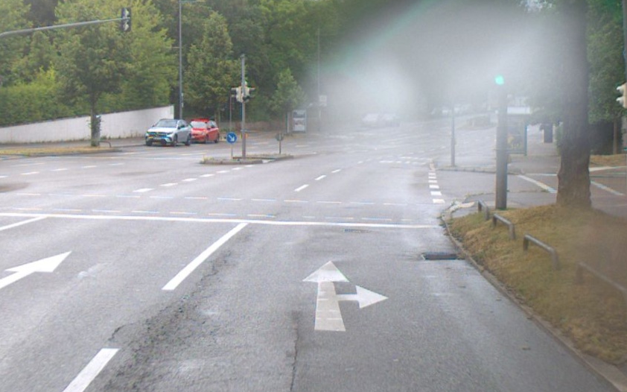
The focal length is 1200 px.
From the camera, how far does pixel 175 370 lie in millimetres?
7909

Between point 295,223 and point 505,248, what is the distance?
20.1 ft

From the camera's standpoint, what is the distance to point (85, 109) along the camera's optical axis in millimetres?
78609

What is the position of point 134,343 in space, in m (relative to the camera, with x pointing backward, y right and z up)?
(-8.82, -1.31, -1.02)

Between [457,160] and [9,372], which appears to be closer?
[9,372]

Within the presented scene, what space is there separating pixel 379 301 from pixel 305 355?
2.80 meters

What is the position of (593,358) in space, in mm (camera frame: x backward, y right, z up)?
(-8388, 1942, -1071)

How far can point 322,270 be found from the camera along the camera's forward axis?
44.0 ft

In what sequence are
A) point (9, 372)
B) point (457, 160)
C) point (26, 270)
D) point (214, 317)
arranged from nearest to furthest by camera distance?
point (9, 372)
point (214, 317)
point (26, 270)
point (457, 160)

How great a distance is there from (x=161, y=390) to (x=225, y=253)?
26.1ft

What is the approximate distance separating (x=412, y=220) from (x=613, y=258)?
1010cm

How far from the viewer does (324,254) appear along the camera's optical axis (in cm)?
1535

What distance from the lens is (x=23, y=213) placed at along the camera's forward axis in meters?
20.6

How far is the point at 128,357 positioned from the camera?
8.21 m

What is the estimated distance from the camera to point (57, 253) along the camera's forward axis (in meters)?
14.7

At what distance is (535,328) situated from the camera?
996cm

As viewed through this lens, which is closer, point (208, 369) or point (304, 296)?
point (208, 369)

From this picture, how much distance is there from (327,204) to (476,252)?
968cm

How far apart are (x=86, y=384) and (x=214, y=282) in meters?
5.08

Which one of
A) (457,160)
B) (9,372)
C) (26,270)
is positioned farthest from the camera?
(457,160)

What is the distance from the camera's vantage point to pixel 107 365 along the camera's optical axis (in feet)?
25.9

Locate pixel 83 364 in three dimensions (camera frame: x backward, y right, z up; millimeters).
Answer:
(-7994, -1525, -1059)

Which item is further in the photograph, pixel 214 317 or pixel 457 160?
pixel 457 160
